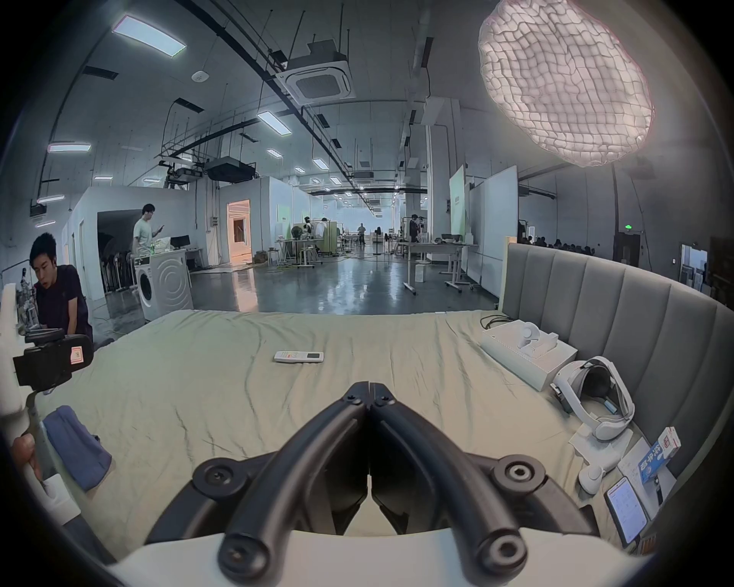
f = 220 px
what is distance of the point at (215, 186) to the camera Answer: Approx. 230.7in
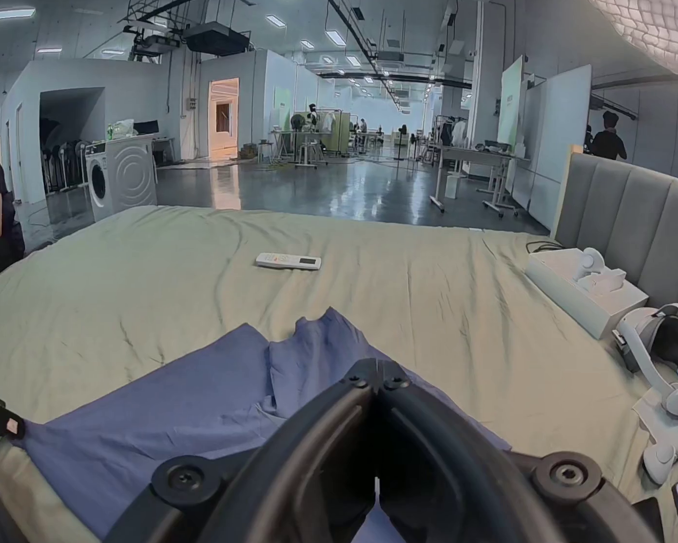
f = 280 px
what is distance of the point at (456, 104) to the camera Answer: Approx. 217.6in
